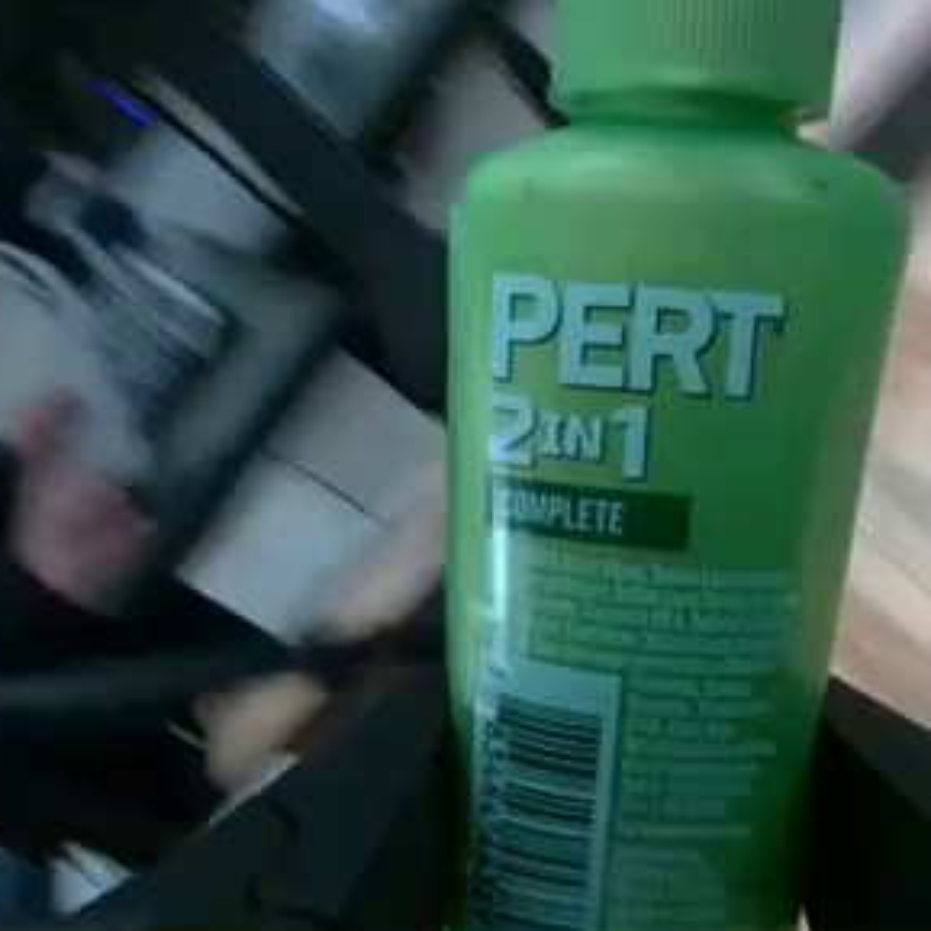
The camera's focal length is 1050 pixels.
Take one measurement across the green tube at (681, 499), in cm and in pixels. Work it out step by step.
True size ≈ 3.3 cm
Endpoints: (453, 495), (855, 503)
Apparent size = √((855 - 453)² + (503 - 495)²) = 402 px
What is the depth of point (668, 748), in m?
0.085
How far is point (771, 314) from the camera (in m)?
0.077
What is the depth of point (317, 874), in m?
0.064
